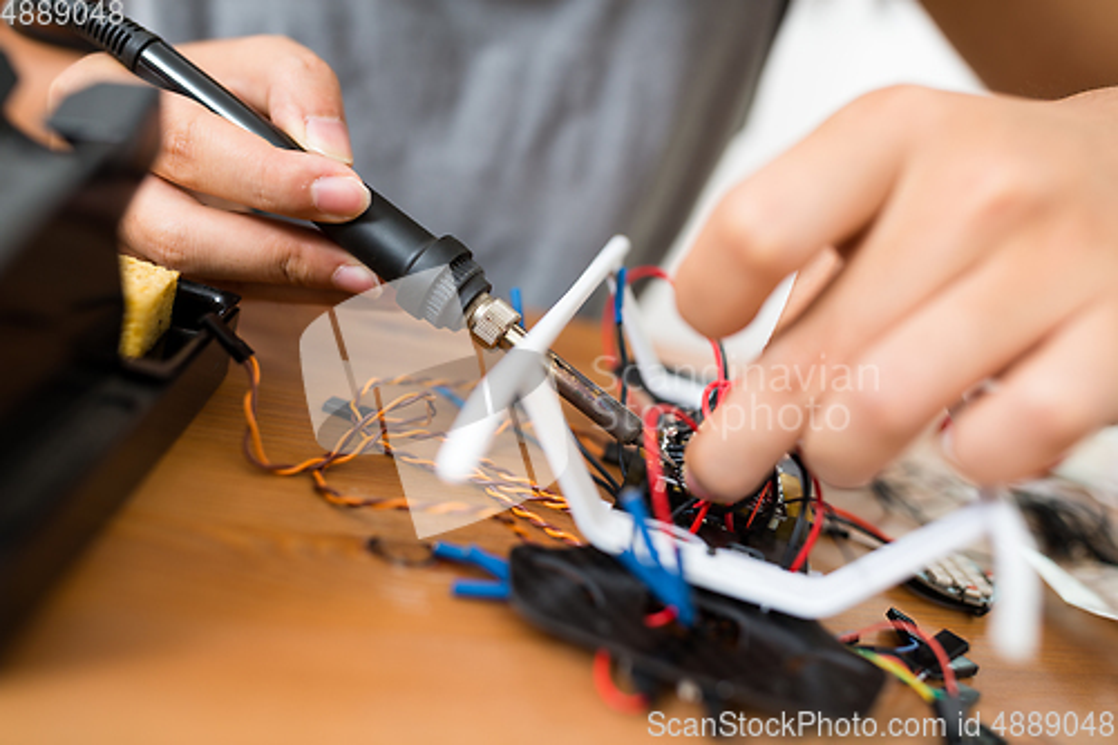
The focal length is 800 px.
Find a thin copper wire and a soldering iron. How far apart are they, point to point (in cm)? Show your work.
Thin copper wire: pixel (379, 444), depth ~ 19.4 cm
Soldering iron: pixel (370, 229), depth ~ 22.4 cm
Gap in the image plane ~ 5.8 cm
Depth gap = 22.4 - 19.4 = 3.0 cm
Distance = sqrt(gap in the image plane**2 + depth gap**2) = sqrt(5.8**2 + 3.0**2) = 6.5 cm
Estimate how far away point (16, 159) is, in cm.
13.2
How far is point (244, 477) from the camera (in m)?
0.172
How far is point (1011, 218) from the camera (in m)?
0.158
